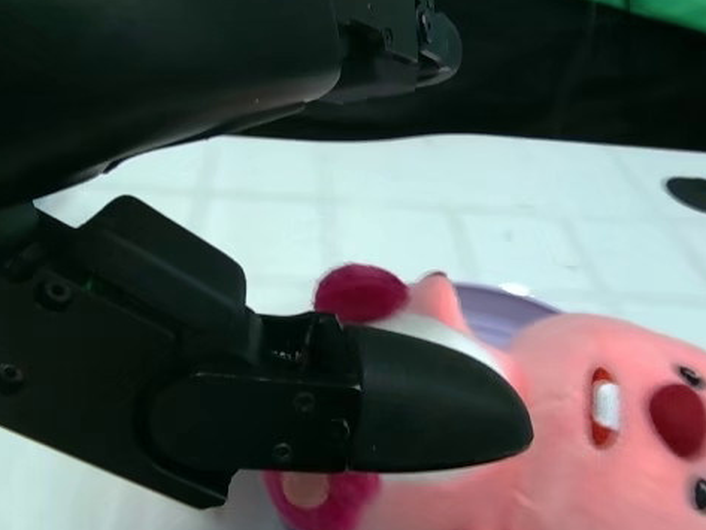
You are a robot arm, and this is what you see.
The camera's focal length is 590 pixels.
the doll seen at (612,436) depth (from camera): 17.8 cm
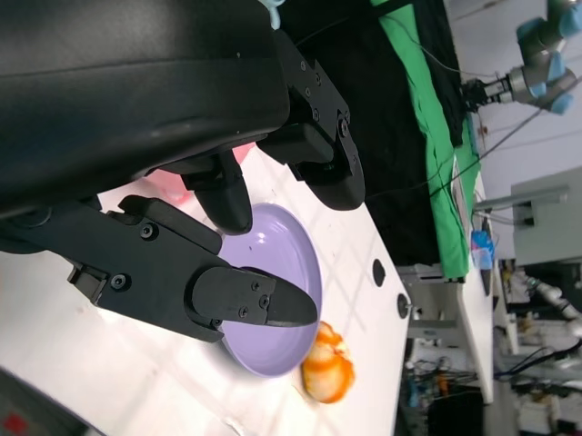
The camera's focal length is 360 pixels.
the surface at (331,54) depth (from camera): 87.9 cm
